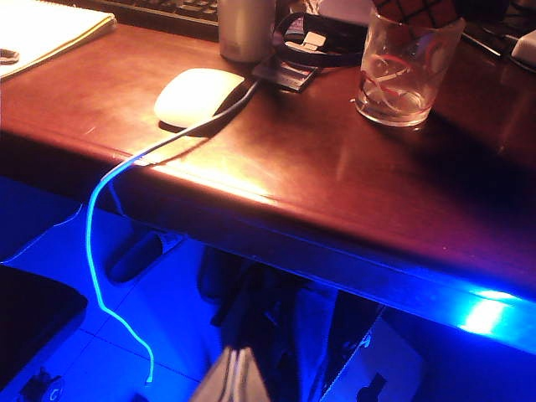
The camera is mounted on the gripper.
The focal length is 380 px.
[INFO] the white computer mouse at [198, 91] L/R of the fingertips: left
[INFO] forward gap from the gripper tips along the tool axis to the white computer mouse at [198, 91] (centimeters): 30.1
